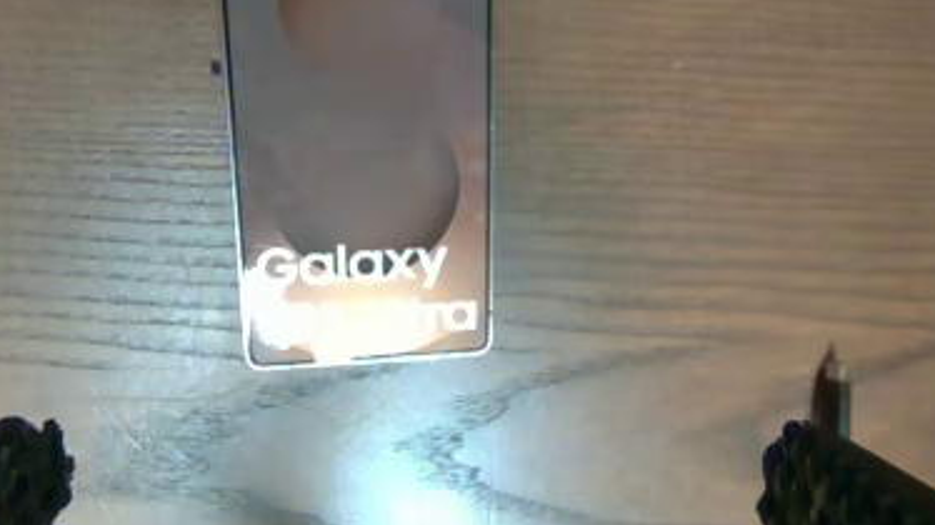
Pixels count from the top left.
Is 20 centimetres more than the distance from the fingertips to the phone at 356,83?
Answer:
yes
